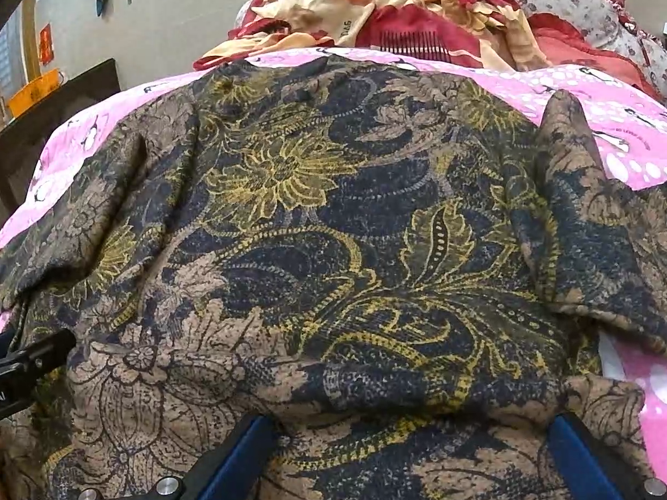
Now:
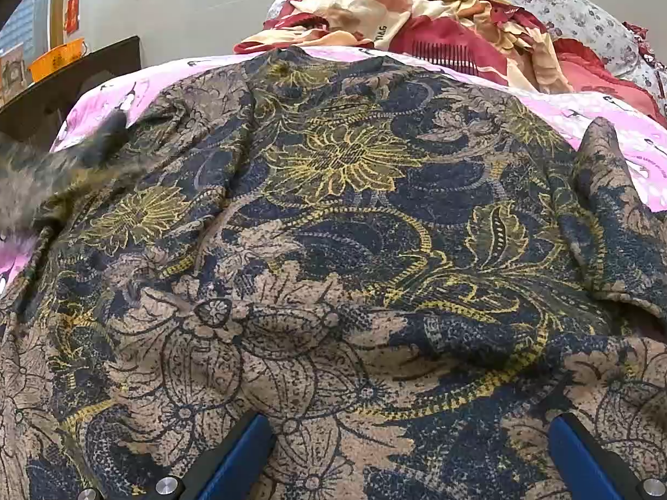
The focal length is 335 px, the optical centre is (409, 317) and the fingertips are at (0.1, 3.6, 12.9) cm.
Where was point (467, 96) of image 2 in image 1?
[415, 85]
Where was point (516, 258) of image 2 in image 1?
[455, 269]
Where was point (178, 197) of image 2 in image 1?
[128, 236]
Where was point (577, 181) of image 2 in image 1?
[536, 167]
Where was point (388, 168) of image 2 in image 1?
[320, 180]
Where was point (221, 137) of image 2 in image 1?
[167, 166]
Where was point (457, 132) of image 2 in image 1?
[400, 127]
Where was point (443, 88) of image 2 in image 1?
[388, 80]
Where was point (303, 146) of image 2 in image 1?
[240, 166]
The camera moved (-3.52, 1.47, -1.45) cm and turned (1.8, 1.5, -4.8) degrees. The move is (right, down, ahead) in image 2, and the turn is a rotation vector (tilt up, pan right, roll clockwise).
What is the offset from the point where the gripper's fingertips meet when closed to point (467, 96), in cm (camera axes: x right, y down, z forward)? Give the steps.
Match in image 1: (415, 85)
Lens distortion: too large to triangulate
Estimated depth ≈ 23.0 cm
Right of the camera ≈ 4.8 cm
Down from the camera ≈ -18.3 cm
From the fingertips = (right, down, depth) - fingertips = (4.8, -18.3, 23.0) - (0.1, 3.6, 12.9) = (4.7, -21.9, 10.1) cm
Between the fingers? no
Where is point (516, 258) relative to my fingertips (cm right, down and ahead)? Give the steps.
Match in image 1: (455, 269)
Lens distortion: small
Without the rotation = (455, 269) rotated by (-1.8, -1.5, 4.8) degrees = (449, 283)
Shift in x = 449 - 516 = -67 px
Pixels from centre = 449 - 409 = 40 px
Depth = (focal length * move right - pixels from centre * move ahead) / shift = (335 * (-3.52) - 40 * (-1.45)) / (-67) = (-1179.2 - (-58)) / (-67) = -1121.2 / (-67) = 16.7 cm
Right of the camera ≈ 5.6 cm
Down from the camera ≈ -3.1 cm
From the fingertips = (right, down, depth) - fingertips = (5.6, -3.1, 16.7) - (0.1, 3.6, 12.9) = (5.5, -6.7, 3.8) cm
Between the fingers? no
